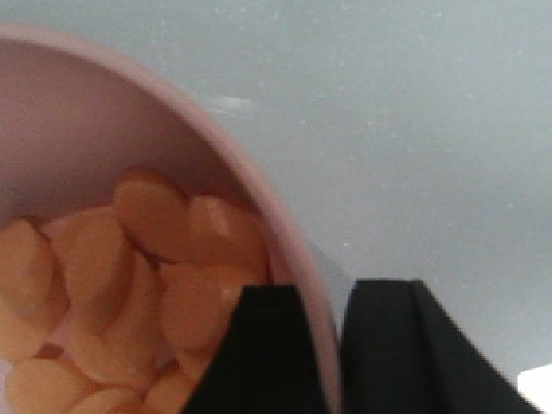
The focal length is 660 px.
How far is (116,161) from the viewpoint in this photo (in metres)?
0.146

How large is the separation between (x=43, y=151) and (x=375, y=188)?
0.080 metres

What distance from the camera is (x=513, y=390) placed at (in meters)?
0.081

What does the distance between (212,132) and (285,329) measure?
0.040m

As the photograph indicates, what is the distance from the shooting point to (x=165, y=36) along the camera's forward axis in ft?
0.596

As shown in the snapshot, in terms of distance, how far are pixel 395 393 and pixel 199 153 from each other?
6.4cm

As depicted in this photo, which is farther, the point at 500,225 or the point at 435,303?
the point at 500,225

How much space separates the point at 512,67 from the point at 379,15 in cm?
3.6

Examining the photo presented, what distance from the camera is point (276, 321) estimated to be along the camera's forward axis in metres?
0.103

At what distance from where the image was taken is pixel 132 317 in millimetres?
156

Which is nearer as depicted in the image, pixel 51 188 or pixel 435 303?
pixel 435 303

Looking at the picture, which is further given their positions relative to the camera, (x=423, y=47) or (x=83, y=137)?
(x=423, y=47)

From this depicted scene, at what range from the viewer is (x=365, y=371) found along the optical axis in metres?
0.094

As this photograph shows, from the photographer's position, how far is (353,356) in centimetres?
9.8

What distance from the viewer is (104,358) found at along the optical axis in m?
0.159

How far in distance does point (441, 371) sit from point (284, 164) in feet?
0.319

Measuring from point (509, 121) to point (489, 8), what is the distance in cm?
2.9

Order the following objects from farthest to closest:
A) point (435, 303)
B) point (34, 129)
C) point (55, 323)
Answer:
point (55, 323), point (34, 129), point (435, 303)

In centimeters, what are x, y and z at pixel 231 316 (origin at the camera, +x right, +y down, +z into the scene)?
(-0.7, 1.7, 10.3)

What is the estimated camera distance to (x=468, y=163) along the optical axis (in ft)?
0.540

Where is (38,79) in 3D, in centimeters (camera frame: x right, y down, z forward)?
(-4.4, -2.4, 12.5)

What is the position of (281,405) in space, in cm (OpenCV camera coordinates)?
(0.1, 2.5, 8.8)

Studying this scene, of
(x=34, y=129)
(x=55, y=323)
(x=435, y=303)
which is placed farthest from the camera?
(x=55, y=323)
